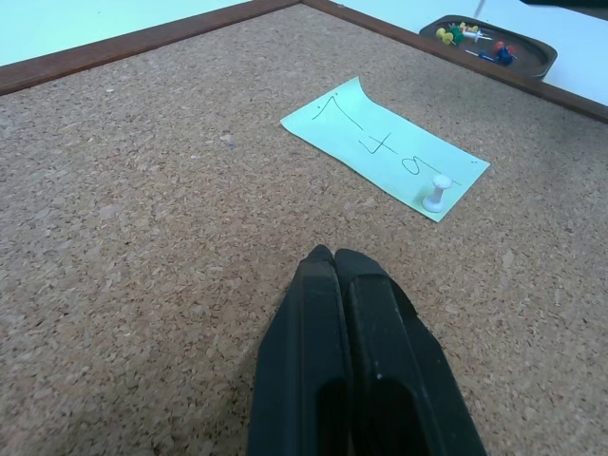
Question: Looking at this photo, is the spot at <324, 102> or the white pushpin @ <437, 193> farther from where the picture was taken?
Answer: The spot at <324, 102>.

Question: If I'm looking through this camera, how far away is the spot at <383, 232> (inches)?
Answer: About 4.8 in.

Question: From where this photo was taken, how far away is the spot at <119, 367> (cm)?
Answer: About 8.3 cm.

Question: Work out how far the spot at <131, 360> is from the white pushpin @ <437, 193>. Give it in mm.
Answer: About 104 mm.

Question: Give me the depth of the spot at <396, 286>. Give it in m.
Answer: About 0.082 m.

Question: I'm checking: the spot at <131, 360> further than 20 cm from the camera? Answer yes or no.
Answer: No.

